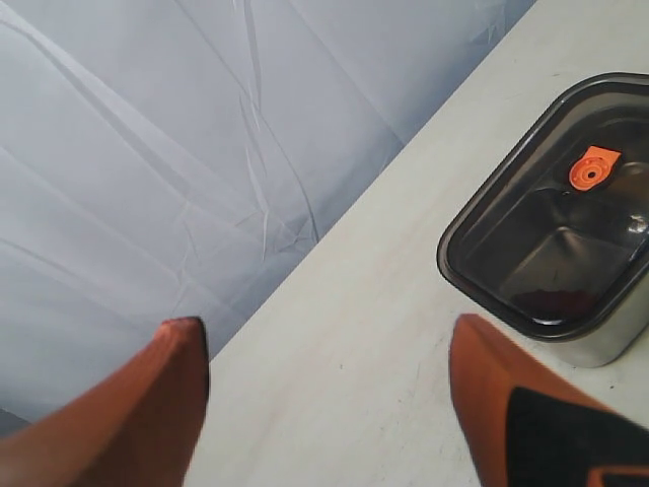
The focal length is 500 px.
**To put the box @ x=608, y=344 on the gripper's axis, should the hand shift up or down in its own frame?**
down

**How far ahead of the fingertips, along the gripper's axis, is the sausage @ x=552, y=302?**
230 mm

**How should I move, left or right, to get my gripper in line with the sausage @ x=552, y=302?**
right

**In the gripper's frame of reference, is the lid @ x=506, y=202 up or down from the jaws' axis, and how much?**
down 68 mm

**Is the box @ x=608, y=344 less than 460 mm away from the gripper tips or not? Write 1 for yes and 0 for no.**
1

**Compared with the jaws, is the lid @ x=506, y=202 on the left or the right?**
right

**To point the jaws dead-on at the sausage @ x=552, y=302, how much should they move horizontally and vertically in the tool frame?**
right 169 mm; down 118 mm

